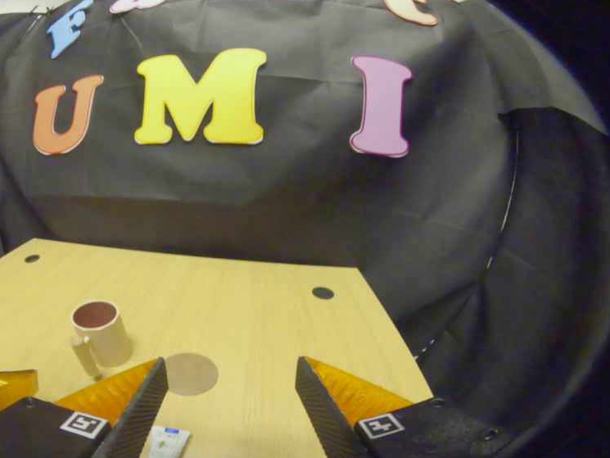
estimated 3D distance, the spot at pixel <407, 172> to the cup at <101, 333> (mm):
746
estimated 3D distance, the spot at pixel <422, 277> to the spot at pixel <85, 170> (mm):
1083
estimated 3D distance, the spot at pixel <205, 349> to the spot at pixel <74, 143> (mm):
769
